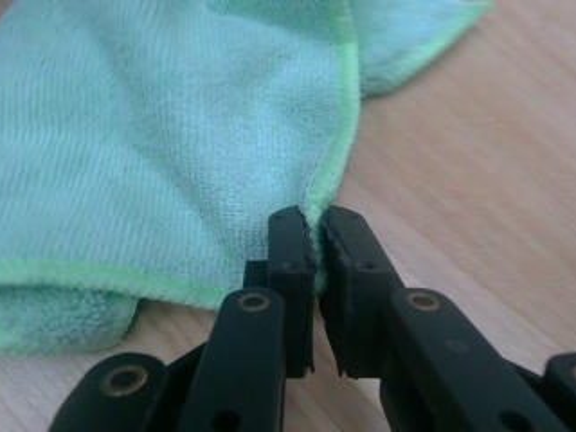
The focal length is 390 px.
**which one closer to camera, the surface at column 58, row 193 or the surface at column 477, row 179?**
the surface at column 58, row 193

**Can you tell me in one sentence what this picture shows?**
A black two-fingered gripper is pinching the edge of a light blue-green cloth with a brighter green border on a light wood-grain surface.

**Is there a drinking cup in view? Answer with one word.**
No

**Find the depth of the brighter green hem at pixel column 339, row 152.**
around 11.0 cm

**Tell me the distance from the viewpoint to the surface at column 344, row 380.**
around 10.6 cm

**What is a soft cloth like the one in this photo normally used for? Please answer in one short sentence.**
It is normally used for wiping and cleaning surfaces.

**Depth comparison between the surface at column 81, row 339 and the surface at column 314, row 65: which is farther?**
the surface at column 314, row 65

